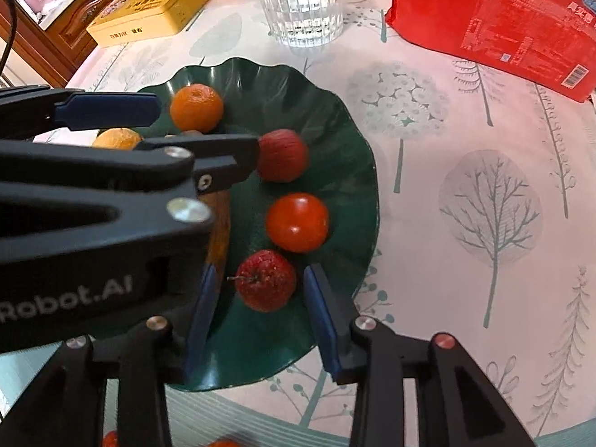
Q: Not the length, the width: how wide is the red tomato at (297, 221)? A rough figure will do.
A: 0.04m.
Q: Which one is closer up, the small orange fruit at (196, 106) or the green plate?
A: The green plate.
